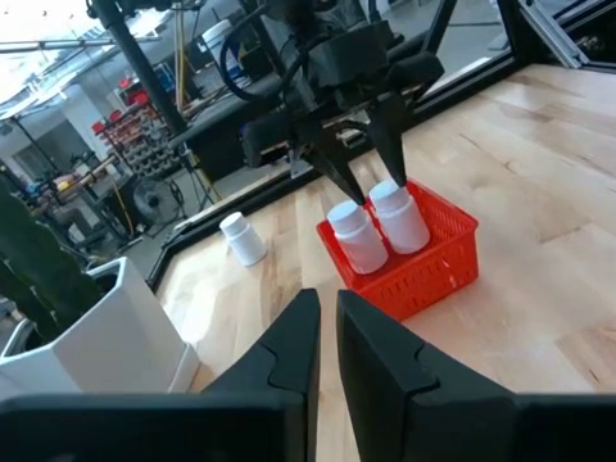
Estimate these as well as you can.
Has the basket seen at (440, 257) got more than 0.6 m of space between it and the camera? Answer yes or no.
no
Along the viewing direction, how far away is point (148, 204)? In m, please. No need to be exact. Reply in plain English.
In camera coordinates, point (148, 204) has a depth of 3.78 m.
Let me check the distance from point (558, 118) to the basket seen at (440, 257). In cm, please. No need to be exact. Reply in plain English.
In the real scene, point (558, 118) and the basket seen at (440, 257) are separated by 32 cm, point to point.
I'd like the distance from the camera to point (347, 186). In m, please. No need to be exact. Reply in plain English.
In this image, the depth of point (347, 186) is roughly 0.38 m.
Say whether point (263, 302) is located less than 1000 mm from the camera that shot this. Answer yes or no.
yes
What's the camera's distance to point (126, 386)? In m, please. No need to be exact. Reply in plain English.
Point (126, 386) is at a depth of 0.37 m.
